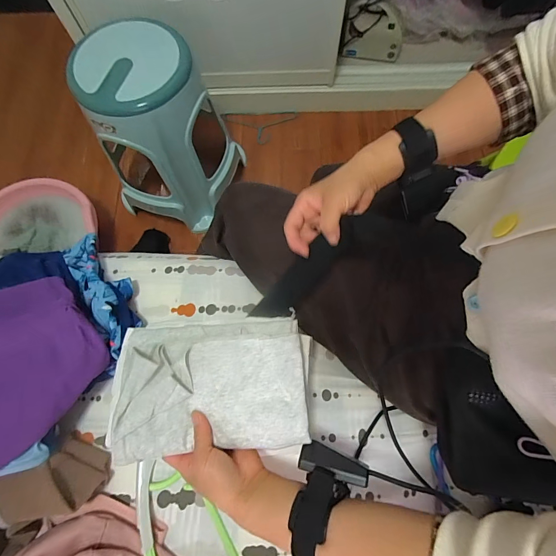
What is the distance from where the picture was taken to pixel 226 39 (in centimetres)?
103.5

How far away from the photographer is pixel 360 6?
3.650ft

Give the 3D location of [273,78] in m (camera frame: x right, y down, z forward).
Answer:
(-0.016, -0.728, 1.173)

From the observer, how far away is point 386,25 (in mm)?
1146

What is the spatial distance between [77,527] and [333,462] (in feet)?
0.95

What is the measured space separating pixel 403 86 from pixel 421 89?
0.07 m

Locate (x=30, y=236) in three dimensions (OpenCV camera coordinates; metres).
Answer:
(-0.810, -0.135, 1.051)

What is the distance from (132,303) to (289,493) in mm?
326

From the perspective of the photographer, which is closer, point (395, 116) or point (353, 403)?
point (353, 403)

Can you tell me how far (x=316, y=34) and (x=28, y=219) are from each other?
1124 mm

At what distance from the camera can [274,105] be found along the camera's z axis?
1.26 meters

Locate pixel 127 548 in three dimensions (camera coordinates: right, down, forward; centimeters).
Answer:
(-17.0, 30.5, 36.2)

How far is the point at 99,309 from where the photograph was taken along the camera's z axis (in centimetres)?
41.6

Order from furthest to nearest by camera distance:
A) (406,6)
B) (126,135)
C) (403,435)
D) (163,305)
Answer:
1. (406,6)
2. (126,135)
3. (163,305)
4. (403,435)

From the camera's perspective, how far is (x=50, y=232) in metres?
1.08

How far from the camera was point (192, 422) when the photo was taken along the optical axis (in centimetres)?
35.8

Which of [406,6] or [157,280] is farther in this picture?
[406,6]

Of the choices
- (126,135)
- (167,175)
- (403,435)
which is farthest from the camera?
(167,175)

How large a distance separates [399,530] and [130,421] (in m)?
0.27

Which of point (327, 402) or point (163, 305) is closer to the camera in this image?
point (327, 402)

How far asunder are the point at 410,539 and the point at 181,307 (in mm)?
365

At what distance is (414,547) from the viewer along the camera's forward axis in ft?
0.81

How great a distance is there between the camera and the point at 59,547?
341 mm
